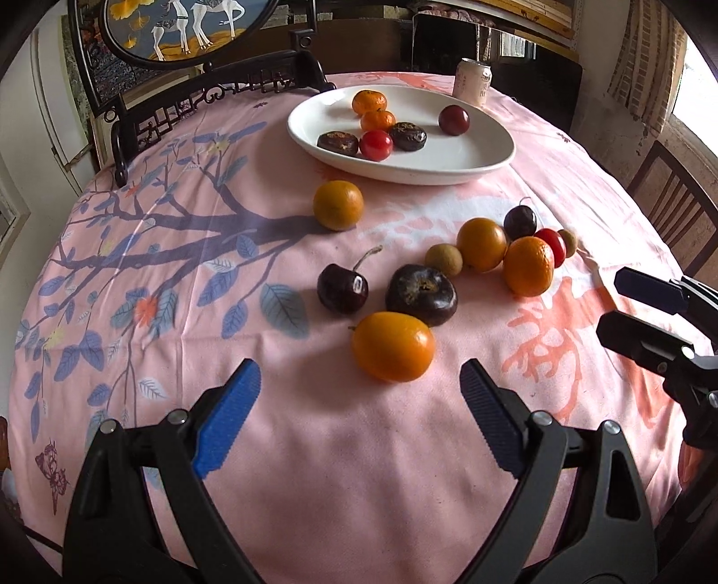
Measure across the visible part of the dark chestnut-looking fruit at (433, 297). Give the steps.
Physical size: about 4.0 cm
Edge pixels: (390, 281), (457, 307)
Apparent size = sqrt((457 - 390)^2 + (307 - 281)^2) = 72 px
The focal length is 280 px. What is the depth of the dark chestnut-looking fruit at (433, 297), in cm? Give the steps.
Distance = focal length * physical size / apparent size = 280 * 4.0 / 72 = 15.6 cm
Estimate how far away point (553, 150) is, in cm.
30.8
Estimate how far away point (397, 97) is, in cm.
33.1
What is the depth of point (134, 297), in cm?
16.5
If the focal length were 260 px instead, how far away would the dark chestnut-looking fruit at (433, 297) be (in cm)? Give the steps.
Distance = focal length * physical size / apparent size = 260 * 4.0 / 72 = 14.4 cm
